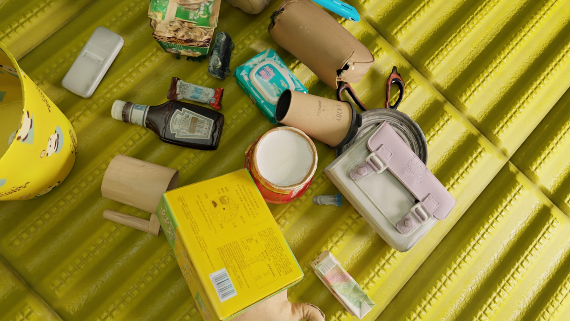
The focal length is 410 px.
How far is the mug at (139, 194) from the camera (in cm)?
70.4
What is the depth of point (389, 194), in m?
0.683
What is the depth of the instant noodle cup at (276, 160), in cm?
72.5
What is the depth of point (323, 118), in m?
0.694
